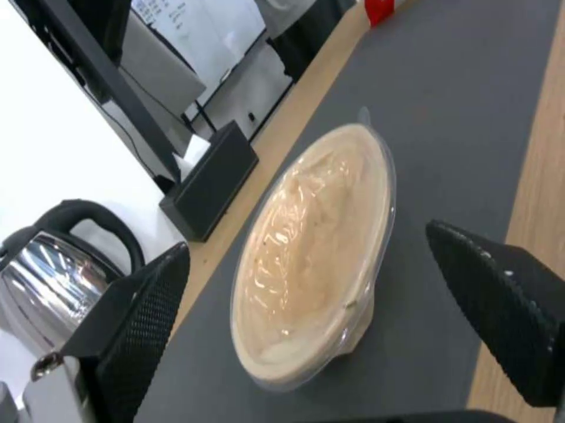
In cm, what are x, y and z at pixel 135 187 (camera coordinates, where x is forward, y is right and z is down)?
(63.8, -33.3, -4.5)

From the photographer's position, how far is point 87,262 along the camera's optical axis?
1.628ft

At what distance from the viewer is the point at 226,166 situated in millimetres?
647

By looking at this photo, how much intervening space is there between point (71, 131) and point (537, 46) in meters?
0.731

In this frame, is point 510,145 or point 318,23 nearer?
point 510,145

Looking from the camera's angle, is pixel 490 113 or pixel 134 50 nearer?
pixel 490 113

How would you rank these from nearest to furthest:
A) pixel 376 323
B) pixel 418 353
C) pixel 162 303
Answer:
1. pixel 162 303
2. pixel 418 353
3. pixel 376 323

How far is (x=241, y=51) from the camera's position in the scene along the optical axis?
276.6 cm

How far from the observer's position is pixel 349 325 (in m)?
0.160

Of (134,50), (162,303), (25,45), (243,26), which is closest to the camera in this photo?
(162,303)

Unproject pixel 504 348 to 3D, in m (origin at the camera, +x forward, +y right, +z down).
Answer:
(0.082, 0.064, 0.029)

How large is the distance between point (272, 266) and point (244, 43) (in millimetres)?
2845

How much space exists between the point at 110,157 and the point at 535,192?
2.255ft

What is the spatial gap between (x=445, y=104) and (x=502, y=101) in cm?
6.0

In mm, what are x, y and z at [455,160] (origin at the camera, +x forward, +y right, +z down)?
(266, 161, -38)

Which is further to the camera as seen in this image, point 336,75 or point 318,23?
point 318,23

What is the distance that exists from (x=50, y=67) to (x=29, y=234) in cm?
25.8

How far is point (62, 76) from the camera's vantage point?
1.823ft

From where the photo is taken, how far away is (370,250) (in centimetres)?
17.6

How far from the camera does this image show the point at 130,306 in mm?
83

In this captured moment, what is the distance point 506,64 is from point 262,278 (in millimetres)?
296

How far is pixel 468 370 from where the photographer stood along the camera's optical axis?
0.167 m

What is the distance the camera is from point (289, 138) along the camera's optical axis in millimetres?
626
